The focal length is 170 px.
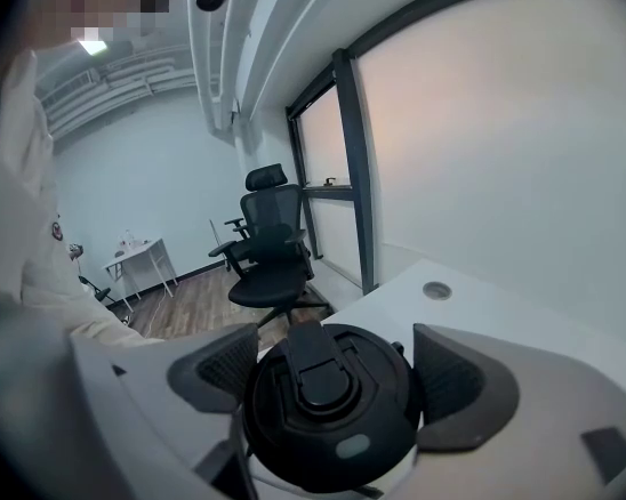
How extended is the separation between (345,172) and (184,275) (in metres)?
3.043

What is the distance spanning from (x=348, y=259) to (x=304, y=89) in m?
1.662

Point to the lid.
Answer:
(328, 405)

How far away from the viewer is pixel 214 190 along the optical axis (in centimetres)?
246.8

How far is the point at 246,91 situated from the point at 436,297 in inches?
89.20

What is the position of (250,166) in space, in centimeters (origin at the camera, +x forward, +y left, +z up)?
(226.7, 90.5, 118.3)

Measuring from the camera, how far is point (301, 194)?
137.9cm

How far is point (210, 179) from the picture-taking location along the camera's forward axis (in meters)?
2.399

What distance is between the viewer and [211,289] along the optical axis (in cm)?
232.2

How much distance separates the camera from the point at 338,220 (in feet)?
5.041

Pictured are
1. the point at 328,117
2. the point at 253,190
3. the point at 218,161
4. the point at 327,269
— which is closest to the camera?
the point at 328,117

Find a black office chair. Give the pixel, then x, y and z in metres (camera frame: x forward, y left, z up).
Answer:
(265, 255), at (1.552, 0.430, -0.047)

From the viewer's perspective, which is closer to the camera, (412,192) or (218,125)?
(412,192)

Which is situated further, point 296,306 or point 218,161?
point 218,161

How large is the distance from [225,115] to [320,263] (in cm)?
222.5

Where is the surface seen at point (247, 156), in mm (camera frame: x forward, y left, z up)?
(2201, 946, 1296)

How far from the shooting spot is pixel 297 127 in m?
1.619

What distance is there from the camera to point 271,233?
1.505 meters

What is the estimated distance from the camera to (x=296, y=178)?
6.211 feet

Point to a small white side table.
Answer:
(147, 248)
